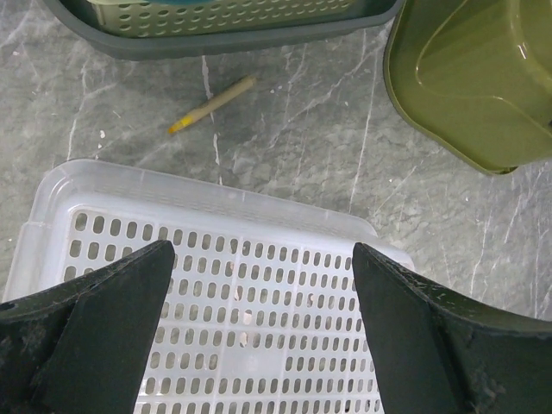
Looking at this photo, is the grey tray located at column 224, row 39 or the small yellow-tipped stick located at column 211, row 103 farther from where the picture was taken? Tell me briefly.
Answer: The small yellow-tipped stick sits farther back.
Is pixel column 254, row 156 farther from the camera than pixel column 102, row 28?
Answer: Yes
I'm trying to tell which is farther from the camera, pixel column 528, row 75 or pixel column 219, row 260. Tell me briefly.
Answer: Pixel column 528, row 75 is further.
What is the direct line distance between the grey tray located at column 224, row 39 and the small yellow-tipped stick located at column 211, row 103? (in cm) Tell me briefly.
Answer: Around 6.3 centimetres.
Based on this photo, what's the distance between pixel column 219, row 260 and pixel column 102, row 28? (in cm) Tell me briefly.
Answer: Straight line: 20.2 centimetres.
